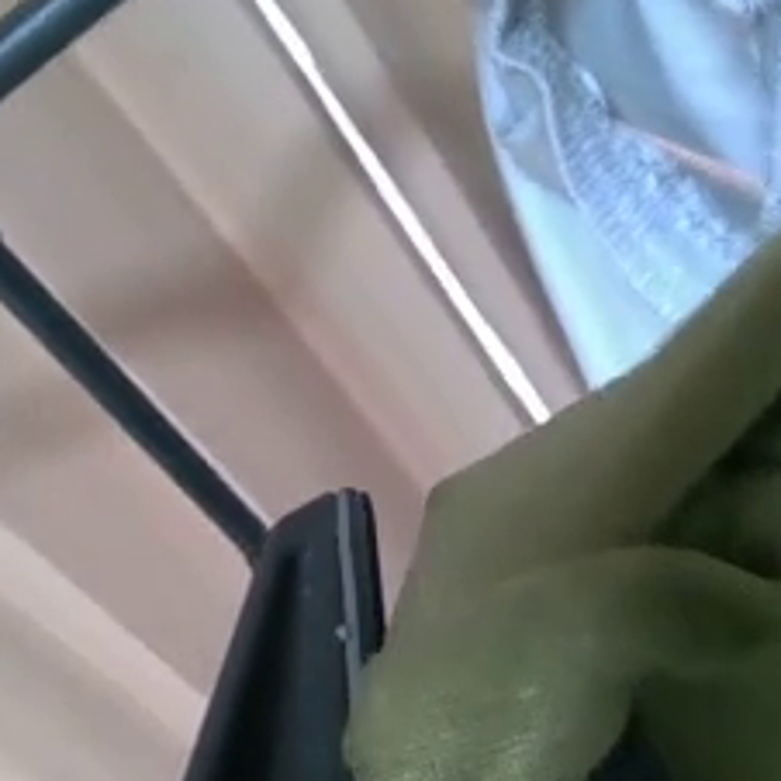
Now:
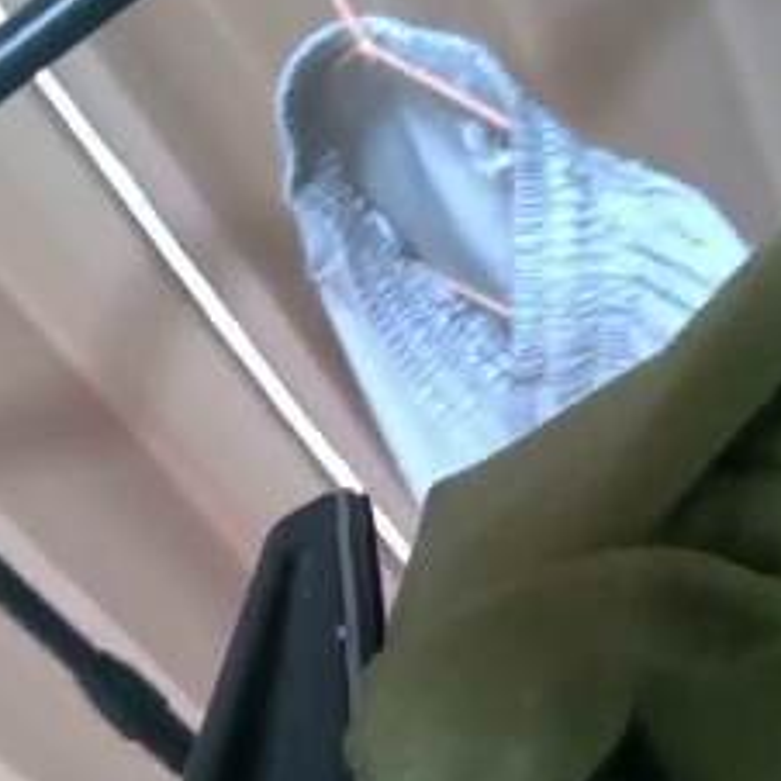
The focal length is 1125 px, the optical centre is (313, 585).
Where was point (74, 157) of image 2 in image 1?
[244, 15]
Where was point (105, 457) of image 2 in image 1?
[262, 337]
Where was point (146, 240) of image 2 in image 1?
[317, 104]
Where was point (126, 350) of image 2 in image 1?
[286, 224]
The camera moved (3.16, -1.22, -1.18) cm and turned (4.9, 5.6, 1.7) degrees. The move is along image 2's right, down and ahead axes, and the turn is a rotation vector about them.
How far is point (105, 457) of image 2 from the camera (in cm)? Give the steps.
Same point in image 1: (262, 337)
Lens distortion: small
Corrected for the turn = (262, 337) rotated by (-4.9, -5.6, -1.7) degrees = (147, 438)
Parallax in x = 147 − 105 = 42 px
Pixels from centre = 147 − 313 = -166 px
Depth = (focal length × move right − pixels from centre × move ahead) / parallax = (1125 × 3.16 − (-166) × (-1.18)) / 42 = (3555 − 195.88) / 42 = 3359.12 / 42 = 80.0 cm
